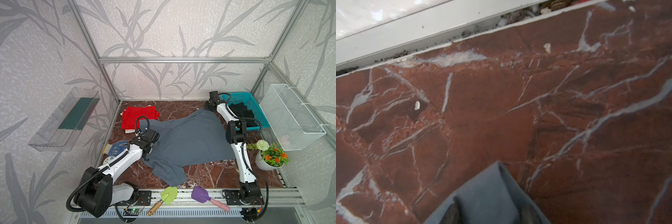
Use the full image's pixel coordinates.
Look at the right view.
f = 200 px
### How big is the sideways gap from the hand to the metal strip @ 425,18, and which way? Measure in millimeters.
About 45 millimeters left, I think.

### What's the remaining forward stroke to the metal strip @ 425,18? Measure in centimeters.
Around 10.1 centimeters forward.

